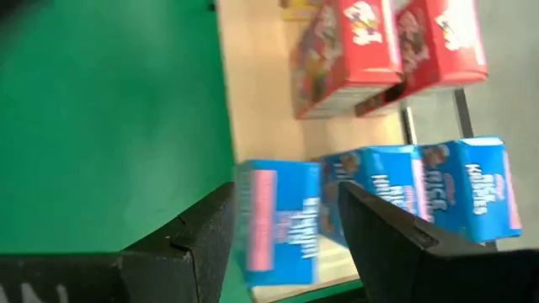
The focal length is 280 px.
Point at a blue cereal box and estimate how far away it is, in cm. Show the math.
Pixel: (278, 184)
Opposite edges: (276, 285), (278, 161)
Apparent size = sqrt((278 - 276)**2 + (285 - 161)**2) = 124 px
Actual size ~ 7.0 cm
Distance from the camera = focal length * actual size / apparent size = 280 * 7.0 / 124 = 15.8 cm
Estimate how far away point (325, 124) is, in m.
0.300
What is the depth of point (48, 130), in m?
0.370
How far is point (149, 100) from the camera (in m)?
0.403
